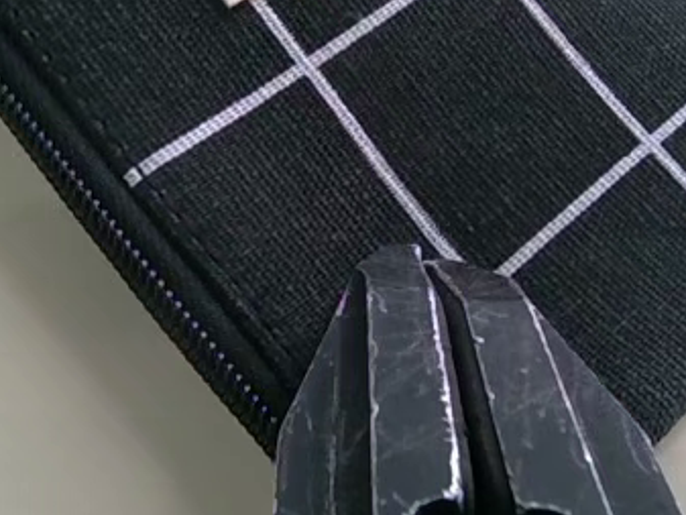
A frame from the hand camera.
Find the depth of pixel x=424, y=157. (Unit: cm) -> About 10.8 cm
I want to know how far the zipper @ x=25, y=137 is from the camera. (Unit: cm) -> About 9.8 cm
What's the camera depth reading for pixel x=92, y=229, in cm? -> About 9.7 cm
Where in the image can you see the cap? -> This photo doesn't show any cap.
